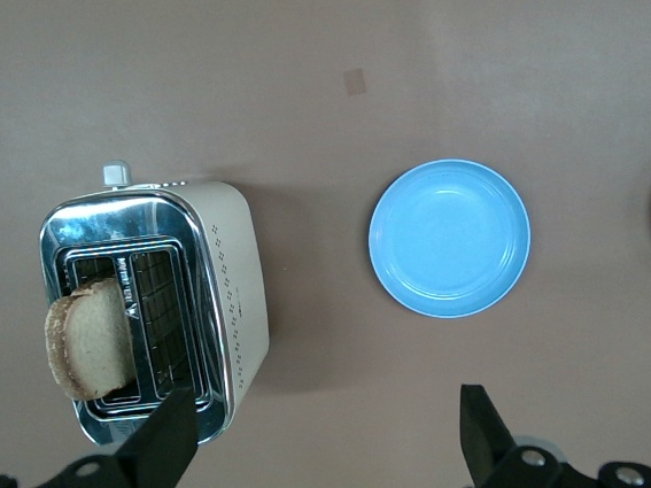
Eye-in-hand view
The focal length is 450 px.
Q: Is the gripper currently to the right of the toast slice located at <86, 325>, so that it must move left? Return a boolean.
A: True
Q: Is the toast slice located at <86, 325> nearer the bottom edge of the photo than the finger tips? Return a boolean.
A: False
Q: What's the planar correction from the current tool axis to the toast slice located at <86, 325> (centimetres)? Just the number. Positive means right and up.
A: -22.3, -4.1
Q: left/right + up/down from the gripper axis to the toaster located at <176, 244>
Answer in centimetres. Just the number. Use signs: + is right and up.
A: -15.1, 2.7
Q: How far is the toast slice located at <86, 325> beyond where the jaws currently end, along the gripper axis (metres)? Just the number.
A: 0.209
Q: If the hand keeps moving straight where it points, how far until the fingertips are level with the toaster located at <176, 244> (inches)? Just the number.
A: 9.0
